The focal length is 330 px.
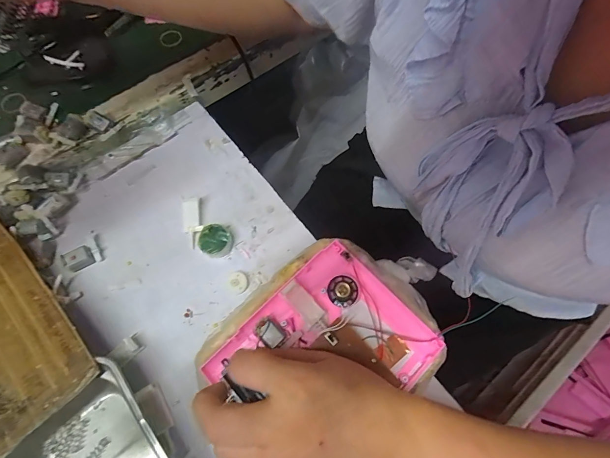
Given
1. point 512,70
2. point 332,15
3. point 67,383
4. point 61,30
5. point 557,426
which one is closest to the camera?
point 512,70

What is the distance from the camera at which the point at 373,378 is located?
231 mm

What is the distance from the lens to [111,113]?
16.06 inches

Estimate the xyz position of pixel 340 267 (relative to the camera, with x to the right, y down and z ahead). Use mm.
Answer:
(33, 36, 311)

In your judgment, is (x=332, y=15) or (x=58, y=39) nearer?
(x=332, y=15)

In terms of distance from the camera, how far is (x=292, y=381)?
8.22 inches

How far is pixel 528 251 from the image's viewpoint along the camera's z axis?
0.781 feet

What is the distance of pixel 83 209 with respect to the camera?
1.236ft

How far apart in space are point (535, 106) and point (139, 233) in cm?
37.0

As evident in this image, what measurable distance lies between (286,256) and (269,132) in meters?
0.675

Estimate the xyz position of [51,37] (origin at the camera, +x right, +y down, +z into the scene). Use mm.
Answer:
(-349, -264, 462)

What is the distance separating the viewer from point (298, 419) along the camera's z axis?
20.0cm

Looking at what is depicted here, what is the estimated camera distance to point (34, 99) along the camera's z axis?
441 mm

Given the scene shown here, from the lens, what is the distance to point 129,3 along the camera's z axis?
0.278 m

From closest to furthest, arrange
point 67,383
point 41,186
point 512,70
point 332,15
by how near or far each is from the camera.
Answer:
point 512,70 < point 67,383 < point 332,15 < point 41,186

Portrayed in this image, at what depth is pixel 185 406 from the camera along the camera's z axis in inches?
12.22

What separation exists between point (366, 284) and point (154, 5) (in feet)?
1.016

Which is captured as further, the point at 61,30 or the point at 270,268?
the point at 61,30

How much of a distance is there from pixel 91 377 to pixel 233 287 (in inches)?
5.27

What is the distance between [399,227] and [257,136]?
61.7 cm

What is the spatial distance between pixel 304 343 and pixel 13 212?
0.335 m

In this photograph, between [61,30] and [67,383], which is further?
[61,30]

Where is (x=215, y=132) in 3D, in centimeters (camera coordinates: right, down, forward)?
(-11.0, -12.0, 41.3)
